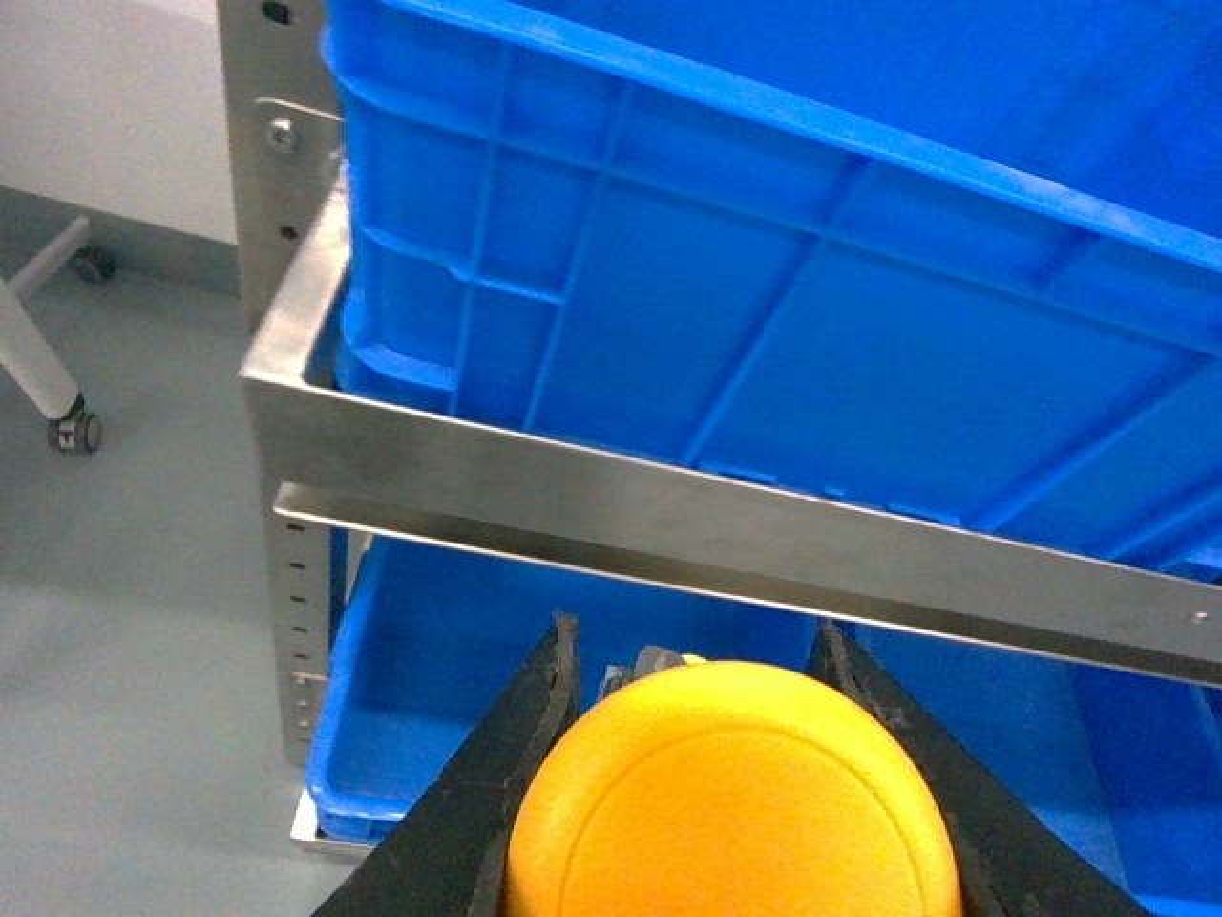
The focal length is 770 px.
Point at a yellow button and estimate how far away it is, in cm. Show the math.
Location: (722, 788)
Edge pixels: (531, 789), (927, 789)
Size in pixels = 927 - 531 = 396 px
True size ≈ 3.5 cm
Distance = focal length * true size / size in pixels = 770 * 3.5 / 396 = 6.8 cm
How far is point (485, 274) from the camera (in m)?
0.23
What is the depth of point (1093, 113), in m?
0.48
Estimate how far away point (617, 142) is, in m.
0.19
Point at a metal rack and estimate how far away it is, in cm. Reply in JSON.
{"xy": [350, 463], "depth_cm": 29.7}
